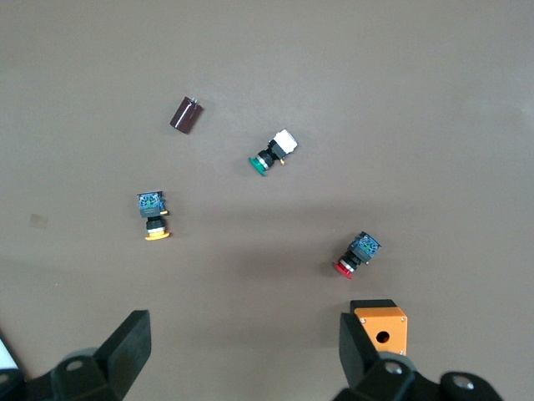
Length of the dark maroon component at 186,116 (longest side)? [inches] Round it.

2 in

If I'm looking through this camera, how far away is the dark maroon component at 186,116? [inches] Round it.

20 in

